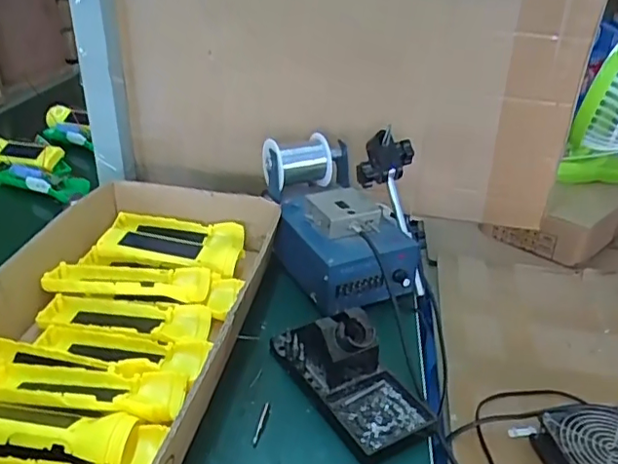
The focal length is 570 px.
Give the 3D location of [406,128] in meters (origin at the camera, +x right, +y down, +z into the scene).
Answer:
(0.132, -0.140, 0.773)

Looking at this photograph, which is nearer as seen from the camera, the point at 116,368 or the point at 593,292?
the point at 116,368

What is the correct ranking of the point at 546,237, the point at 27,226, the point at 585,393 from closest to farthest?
the point at 585,393
the point at 27,226
the point at 546,237

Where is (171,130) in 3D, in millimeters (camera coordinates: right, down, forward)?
(-201, -148, 835)

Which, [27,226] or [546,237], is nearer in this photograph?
[27,226]

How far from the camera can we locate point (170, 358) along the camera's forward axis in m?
0.523

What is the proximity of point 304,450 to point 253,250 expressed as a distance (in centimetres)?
29.6

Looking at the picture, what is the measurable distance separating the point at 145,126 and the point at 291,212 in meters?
0.309

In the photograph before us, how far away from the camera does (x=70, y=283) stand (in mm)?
581

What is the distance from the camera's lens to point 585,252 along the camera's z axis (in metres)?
1.119

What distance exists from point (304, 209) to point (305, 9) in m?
0.224

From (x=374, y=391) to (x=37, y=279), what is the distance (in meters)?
0.355

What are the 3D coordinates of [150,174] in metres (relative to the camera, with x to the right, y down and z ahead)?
(-0.246, -0.090, 0.891)

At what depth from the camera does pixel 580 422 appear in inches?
26.80

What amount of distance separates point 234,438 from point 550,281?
0.746m

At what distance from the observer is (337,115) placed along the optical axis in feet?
2.714

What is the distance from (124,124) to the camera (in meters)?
0.811

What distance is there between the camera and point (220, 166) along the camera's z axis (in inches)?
33.17

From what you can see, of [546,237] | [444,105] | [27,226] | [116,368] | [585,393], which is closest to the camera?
[116,368]

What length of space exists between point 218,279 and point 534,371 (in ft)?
1.609

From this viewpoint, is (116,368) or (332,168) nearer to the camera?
(116,368)

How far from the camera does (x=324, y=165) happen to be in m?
0.716

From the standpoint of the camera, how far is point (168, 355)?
0.523 meters
